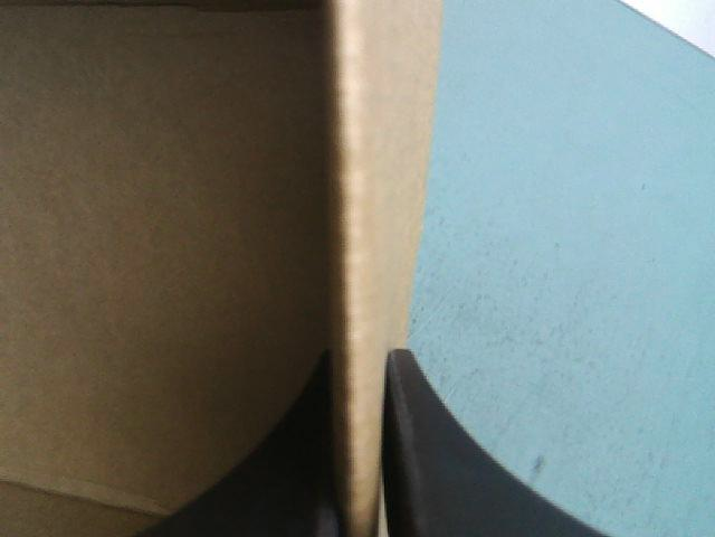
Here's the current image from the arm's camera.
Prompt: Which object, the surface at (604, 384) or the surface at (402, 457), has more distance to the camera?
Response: the surface at (604, 384)

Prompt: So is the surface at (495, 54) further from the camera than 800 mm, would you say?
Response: no

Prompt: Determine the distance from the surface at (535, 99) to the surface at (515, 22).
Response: 62 mm

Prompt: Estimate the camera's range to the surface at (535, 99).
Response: 411 mm

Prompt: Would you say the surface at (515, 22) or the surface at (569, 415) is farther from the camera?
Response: the surface at (515, 22)

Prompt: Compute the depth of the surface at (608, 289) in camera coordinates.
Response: 391 mm

